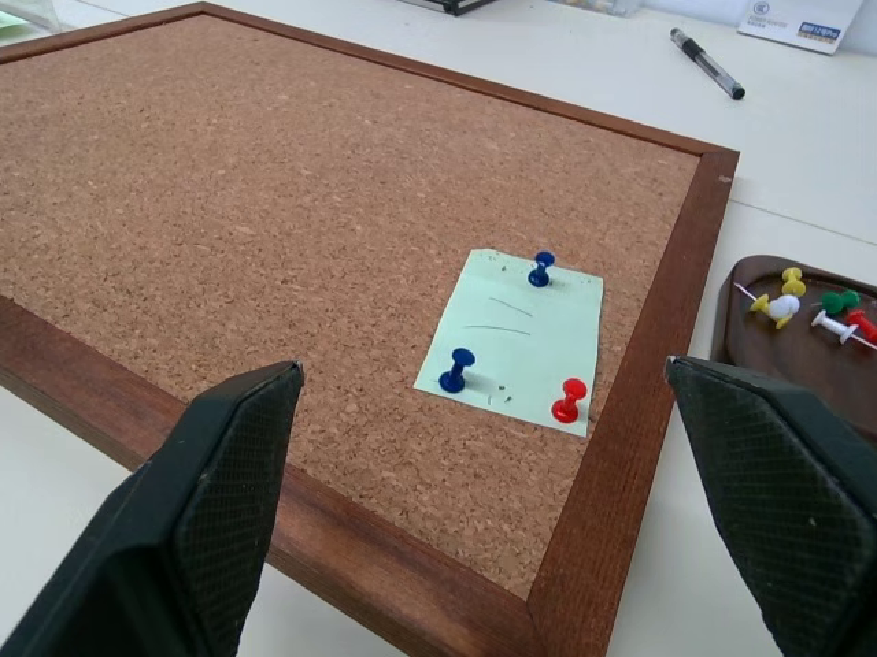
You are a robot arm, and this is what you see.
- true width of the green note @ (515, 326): 50 mm
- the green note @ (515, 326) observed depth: 174 mm
